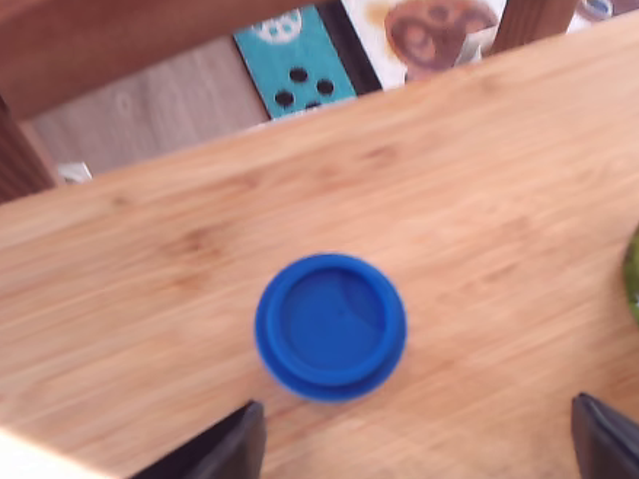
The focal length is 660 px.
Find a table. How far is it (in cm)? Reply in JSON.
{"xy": [501, 210], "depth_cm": 22.5}
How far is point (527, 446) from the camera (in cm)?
19.8
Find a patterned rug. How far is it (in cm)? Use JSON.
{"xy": [456, 18], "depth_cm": 113.3}
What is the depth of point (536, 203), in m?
0.23
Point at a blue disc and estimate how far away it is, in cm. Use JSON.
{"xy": [331, 325], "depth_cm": 16.0}
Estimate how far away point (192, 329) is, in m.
0.19
